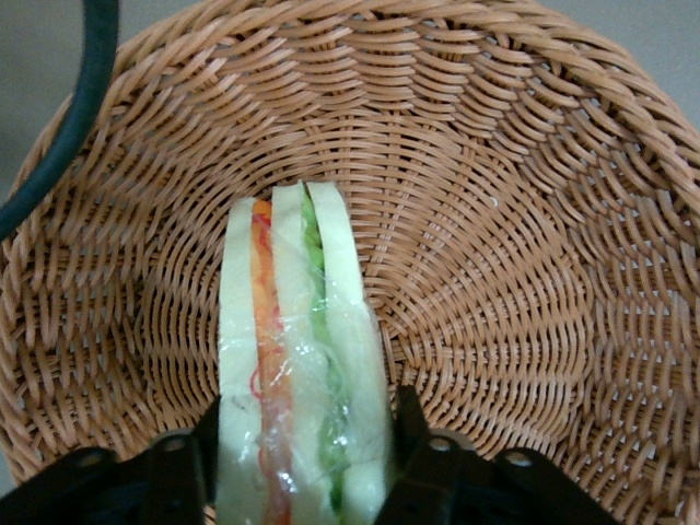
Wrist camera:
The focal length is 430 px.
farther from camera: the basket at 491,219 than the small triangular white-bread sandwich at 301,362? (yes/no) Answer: Yes.
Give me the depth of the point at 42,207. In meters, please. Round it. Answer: Looks like 0.15 m.
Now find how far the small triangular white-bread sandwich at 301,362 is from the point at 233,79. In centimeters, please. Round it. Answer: It comes to 11 cm.
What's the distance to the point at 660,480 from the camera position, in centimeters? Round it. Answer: Maybe 17 cm.
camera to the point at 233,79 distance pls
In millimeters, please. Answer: It's roughly 157 mm from the lens.
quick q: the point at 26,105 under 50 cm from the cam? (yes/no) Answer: Yes.
